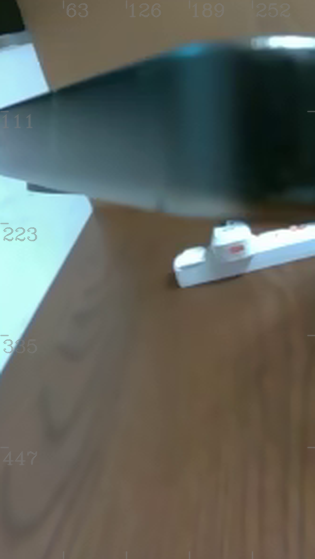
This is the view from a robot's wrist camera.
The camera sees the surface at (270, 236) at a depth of 0.80 m.
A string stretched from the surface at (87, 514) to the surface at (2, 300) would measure 0.35 m.
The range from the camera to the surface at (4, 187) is 0.86 m.
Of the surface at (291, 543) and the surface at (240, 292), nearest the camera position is the surface at (291, 543).
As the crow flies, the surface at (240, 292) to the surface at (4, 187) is 0.37 m.
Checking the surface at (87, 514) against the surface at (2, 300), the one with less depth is the surface at (87, 514).
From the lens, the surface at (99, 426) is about 0.60 m away.
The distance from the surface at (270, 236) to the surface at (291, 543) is 0.43 m.
